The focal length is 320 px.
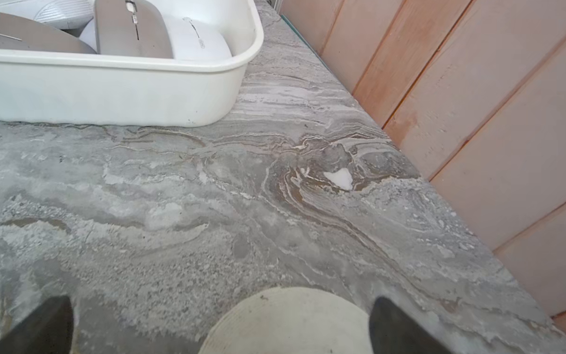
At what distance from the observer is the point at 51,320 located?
0.08 metres

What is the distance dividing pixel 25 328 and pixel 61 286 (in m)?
0.10

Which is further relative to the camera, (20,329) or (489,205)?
(489,205)

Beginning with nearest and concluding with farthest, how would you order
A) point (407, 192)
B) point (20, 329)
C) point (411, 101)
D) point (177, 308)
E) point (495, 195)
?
point (20, 329)
point (177, 308)
point (407, 192)
point (495, 195)
point (411, 101)

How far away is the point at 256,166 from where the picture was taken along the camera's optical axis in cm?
23.7

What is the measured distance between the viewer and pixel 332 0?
40.0 cm

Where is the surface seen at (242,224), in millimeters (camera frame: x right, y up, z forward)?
(-28, -27, 206)

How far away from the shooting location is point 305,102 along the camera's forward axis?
0.977 ft

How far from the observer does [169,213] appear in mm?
195

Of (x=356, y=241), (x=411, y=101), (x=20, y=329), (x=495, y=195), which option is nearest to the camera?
(x=20, y=329)

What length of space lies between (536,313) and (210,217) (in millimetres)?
203

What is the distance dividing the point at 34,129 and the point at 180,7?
17.8 cm

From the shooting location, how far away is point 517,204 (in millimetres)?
297

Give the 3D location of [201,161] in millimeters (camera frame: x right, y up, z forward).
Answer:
(-61, 11, 226)

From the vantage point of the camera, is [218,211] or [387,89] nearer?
[218,211]

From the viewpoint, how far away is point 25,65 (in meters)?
0.15

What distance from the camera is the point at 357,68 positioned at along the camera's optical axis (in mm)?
393

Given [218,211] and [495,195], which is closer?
[218,211]

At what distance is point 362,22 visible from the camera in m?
0.37

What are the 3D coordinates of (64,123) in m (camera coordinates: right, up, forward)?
(-0.163, 0.036, 0.208)

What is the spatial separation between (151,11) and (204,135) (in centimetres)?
11.0

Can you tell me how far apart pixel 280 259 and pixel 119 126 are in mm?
147

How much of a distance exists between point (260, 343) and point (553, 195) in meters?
0.24
